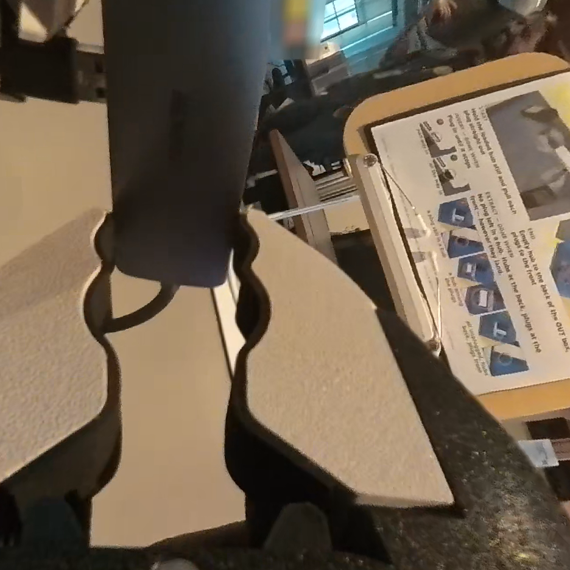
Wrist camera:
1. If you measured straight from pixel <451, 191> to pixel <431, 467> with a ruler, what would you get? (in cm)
50.0
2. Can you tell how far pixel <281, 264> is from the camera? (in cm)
10.4
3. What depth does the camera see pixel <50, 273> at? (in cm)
9.0
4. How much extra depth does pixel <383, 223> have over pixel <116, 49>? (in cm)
43.5
